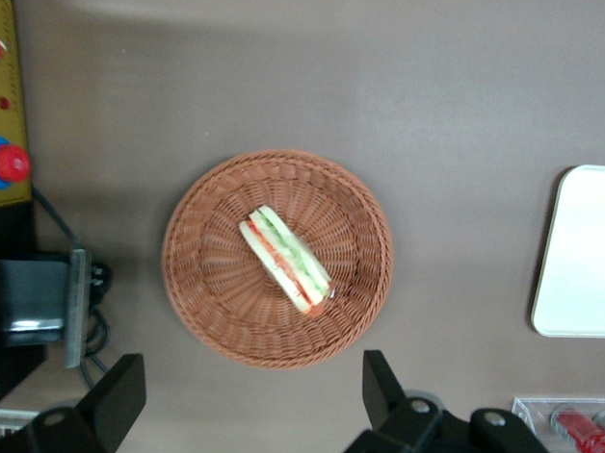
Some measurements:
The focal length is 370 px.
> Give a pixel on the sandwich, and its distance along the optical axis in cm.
285,260, 44 centimeters
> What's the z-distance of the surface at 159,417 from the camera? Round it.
Around 56 centimeters
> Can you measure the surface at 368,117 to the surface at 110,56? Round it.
Around 33 centimeters
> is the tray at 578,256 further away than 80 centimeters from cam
No
